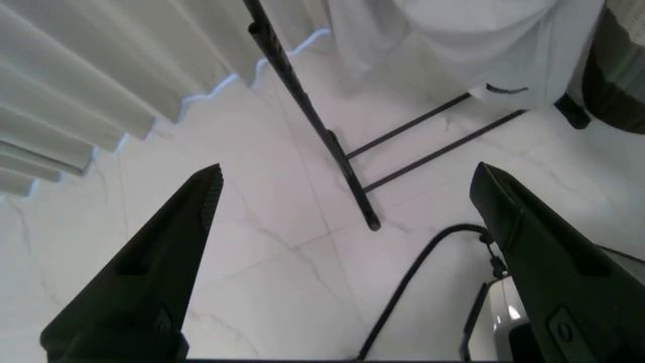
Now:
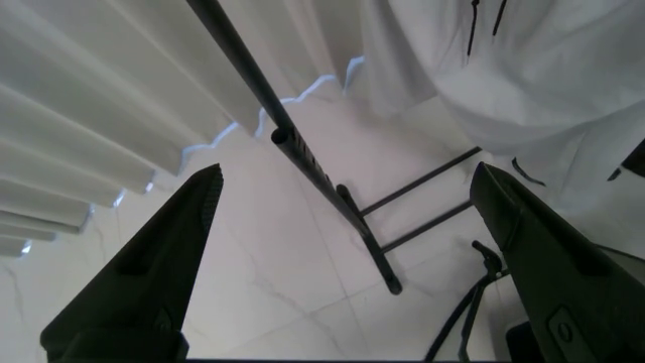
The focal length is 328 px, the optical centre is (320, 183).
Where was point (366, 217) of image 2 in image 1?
[350, 160]
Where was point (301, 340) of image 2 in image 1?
[286, 270]
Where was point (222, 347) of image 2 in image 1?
[212, 276]
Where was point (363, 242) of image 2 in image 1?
[346, 182]
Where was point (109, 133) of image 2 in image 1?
[111, 72]
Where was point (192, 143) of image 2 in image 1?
[192, 93]
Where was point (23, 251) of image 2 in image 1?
[31, 191]
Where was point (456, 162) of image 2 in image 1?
[439, 110]
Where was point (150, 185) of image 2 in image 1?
[150, 132]
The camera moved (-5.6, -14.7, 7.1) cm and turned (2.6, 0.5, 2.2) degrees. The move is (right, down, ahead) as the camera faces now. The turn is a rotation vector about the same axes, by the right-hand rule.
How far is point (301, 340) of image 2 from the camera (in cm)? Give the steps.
Same point in image 1: (286, 270)
Lens distortion: small
Corrected for the turn = (286, 270) rotated by (-2.6, -0.5, -2.2) degrees = (286, 288)
Shift in y = 288 − 340 = -52 px
Pixels from centre = 288 − 183 = 105 px
Depth = (focal length × move down − pixels from centre × move ahead) / shift = (328 × (-14.7) − 105 × 7.1) / (-52) = (-4821.6 − 745.5) / (-52) = -5567.1 / (-52) = 107.1 cm
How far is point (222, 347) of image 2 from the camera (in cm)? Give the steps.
Same point in image 1: (212, 276)
Lens distortion: small
Corrected for the turn = (212, 276) rotated by (-2.6, -0.5, -2.2) degrees = (211, 297)
Shift in y = 297 − 347 = -50 px
Pixels from centre = 297 − 183 = 114 px
Depth = (focal length × move down − pixels from centre × move ahead) / shift = (328 × (-14.7) − 114 × 7.1) / (-50) = (-4821.6 − 809.4) / (-50) = -5631 / (-50) = 112.6 cm
